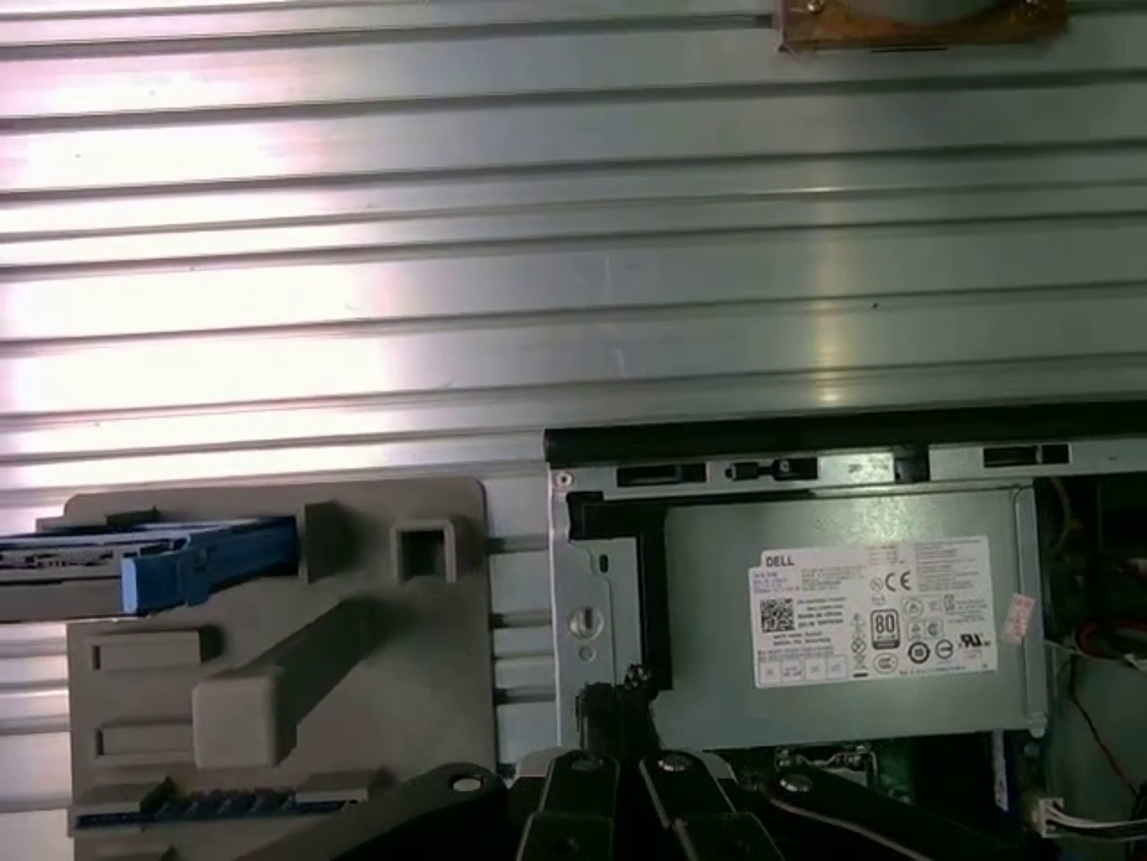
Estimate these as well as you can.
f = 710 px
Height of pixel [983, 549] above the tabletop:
15.7 cm
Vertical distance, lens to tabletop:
37.7 cm
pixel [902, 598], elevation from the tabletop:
15.7 cm
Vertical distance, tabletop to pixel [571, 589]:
17.0 cm
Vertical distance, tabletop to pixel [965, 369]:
0.0 cm
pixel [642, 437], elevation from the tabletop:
16.9 cm
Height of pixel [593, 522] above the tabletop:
16.9 cm
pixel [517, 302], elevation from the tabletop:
0.0 cm
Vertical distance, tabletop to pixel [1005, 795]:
3.7 cm
